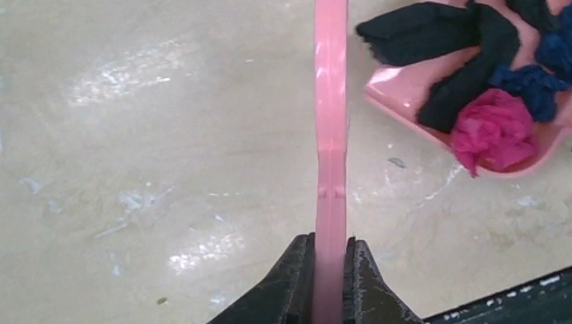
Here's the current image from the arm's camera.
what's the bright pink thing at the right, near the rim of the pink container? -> a crumpled piece of fabric
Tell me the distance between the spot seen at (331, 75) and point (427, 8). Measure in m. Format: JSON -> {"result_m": 0.190}
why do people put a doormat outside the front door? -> So people can wipe dirt and water off their shoes before coming inside.
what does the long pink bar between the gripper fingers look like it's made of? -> It looks like smooth, shiny plastic.
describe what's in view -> A black gripper is around a long pink bar above a scuffed, pale surface, with a pink scoop-like container holding crumpled black, blue and pink cloth at the upper right.
